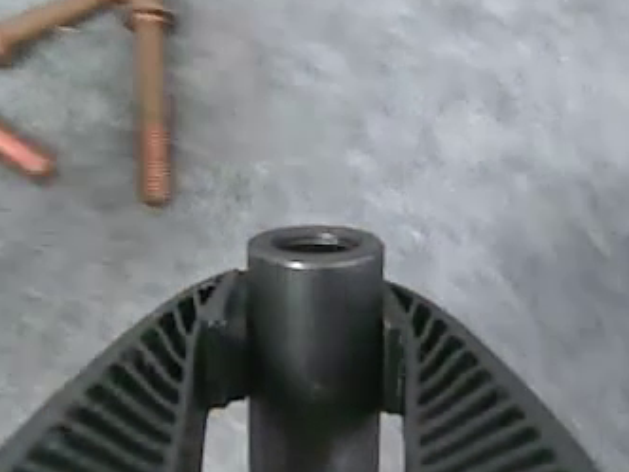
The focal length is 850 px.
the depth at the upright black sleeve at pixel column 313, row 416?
5 inches
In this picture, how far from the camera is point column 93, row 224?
11 inches
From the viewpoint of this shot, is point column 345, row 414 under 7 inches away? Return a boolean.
true
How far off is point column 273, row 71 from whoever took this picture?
12 inches
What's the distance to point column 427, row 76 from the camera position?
12 inches
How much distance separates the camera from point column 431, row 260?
11 inches
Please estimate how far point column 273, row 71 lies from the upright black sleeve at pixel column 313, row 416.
8 inches
